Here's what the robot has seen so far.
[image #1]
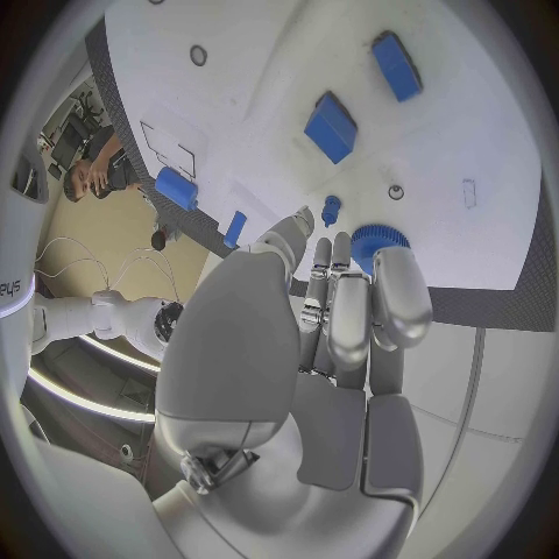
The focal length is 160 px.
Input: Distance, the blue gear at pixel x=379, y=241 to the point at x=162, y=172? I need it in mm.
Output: 270 mm
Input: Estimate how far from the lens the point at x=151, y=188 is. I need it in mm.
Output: 289 mm
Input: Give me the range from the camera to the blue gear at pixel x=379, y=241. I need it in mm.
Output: 120 mm
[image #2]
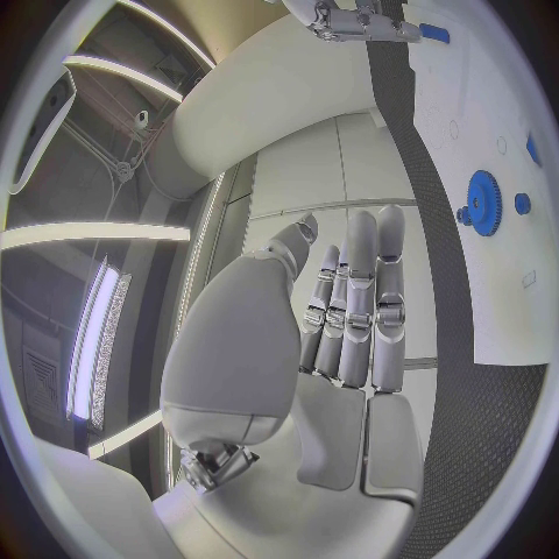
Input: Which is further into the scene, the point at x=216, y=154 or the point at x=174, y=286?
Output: The point at x=174, y=286
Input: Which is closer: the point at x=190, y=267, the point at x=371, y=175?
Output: The point at x=371, y=175
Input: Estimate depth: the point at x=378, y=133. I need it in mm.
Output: 1003 mm
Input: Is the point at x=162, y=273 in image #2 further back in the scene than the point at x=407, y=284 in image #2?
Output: Yes
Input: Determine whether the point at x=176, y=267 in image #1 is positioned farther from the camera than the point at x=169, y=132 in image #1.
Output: Yes
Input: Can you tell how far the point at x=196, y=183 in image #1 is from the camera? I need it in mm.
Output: 192 mm
